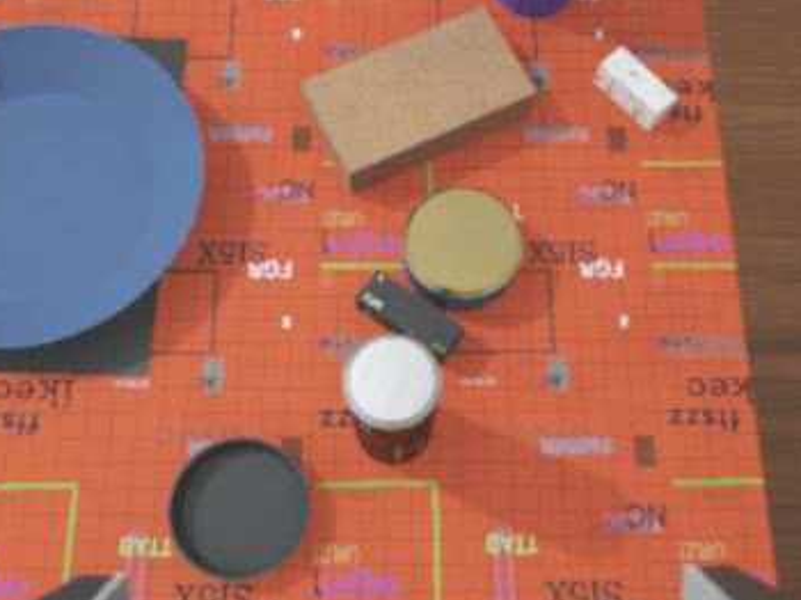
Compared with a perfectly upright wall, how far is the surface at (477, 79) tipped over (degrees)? 90°
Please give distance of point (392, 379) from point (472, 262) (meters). 0.157 m
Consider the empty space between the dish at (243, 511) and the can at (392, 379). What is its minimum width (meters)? 0.042 m
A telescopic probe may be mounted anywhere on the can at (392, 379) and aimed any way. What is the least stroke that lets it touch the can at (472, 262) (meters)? 0.066 m
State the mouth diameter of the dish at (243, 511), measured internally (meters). 0.088 m
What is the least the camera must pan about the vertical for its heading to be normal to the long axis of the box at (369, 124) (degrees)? 26°
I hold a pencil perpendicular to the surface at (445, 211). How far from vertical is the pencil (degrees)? 0°
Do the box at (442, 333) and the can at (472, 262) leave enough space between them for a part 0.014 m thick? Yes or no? no
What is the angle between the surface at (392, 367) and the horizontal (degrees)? 0°
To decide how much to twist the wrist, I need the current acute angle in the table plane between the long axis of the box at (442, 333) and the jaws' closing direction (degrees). 36°
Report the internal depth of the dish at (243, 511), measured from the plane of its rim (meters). 0.014 m
